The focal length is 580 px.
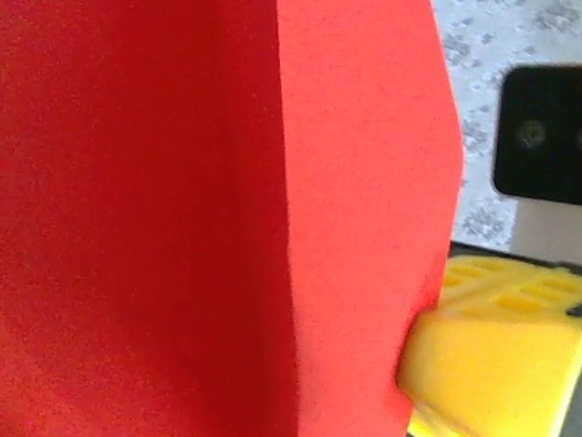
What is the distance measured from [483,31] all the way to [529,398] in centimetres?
71.1

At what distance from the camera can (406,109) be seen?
9.6 centimetres

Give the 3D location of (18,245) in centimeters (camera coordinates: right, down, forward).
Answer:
(-4.2, 0.4, 8.9)

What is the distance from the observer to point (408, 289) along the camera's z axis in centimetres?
10.7

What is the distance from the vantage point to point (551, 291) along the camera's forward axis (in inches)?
5.19

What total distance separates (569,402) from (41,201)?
104mm

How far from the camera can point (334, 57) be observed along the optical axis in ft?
0.286

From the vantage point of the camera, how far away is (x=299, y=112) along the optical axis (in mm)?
86

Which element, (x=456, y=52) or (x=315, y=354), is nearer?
(x=315, y=354)

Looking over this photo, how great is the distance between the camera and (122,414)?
9.8 cm

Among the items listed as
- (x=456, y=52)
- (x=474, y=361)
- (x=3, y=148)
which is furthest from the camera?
(x=456, y=52)

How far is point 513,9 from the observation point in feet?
2.379

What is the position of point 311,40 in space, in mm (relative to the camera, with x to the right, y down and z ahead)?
(3, -26, 85)

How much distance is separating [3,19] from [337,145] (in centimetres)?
5.3

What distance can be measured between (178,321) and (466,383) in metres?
0.057

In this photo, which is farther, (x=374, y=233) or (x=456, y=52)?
(x=456, y=52)

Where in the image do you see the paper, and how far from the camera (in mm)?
(107, 204), 95 mm

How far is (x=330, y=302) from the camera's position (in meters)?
0.096
